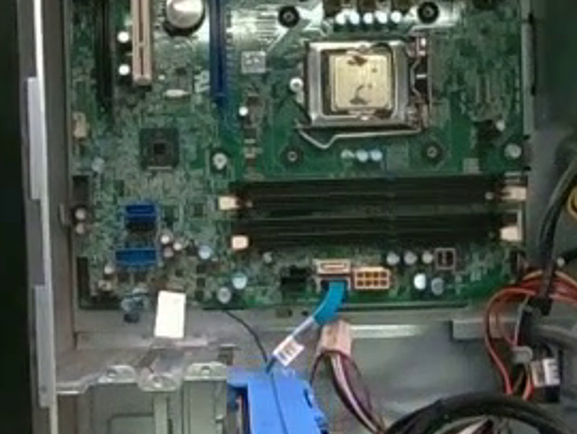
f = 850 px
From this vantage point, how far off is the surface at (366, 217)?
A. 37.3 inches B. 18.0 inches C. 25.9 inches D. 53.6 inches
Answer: B.
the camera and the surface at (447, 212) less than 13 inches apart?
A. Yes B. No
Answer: B.
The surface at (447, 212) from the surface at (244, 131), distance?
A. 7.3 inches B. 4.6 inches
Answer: B.
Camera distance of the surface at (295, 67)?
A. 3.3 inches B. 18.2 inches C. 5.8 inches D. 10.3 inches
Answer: B.
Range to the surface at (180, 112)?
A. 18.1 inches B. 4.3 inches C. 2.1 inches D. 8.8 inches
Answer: A.
